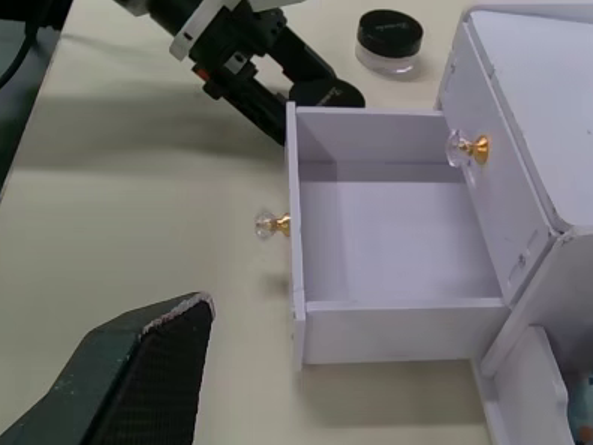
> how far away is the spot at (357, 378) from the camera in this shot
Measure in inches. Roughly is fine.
11
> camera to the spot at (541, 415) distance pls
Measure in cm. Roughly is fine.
23
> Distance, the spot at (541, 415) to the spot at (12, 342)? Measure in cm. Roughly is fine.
25
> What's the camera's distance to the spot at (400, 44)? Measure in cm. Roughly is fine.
45
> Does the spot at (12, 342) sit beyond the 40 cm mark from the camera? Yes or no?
No.
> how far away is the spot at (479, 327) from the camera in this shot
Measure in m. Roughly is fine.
0.27
